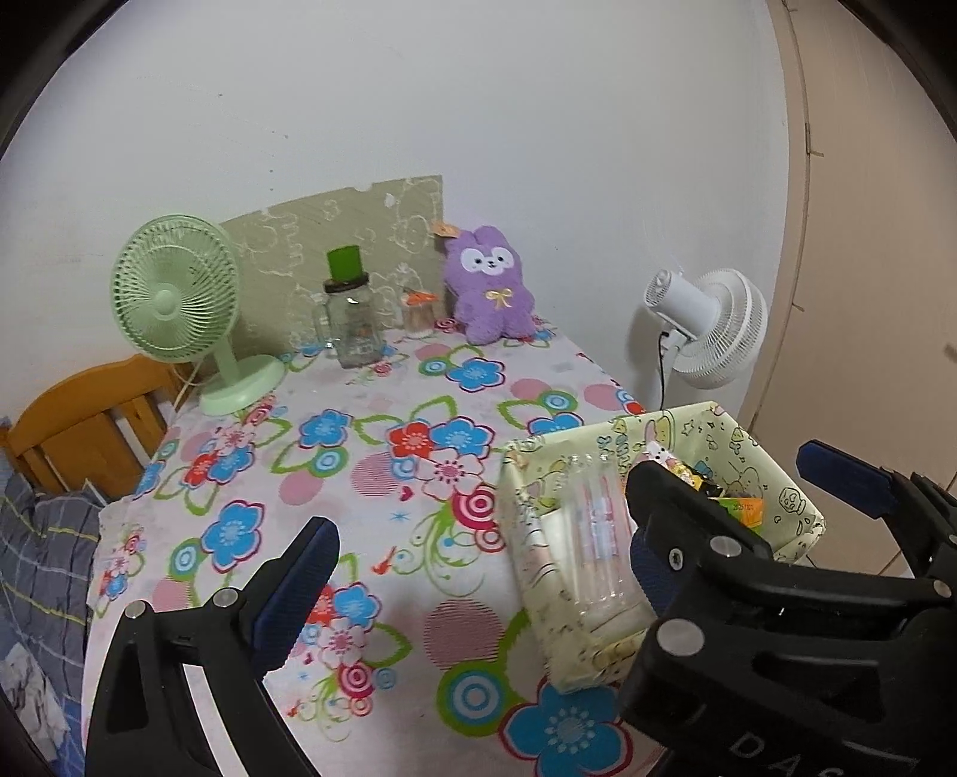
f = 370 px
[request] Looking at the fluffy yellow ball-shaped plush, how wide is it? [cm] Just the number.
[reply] Fluffy yellow ball-shaped plush not found.
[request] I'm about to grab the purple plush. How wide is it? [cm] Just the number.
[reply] 12.1
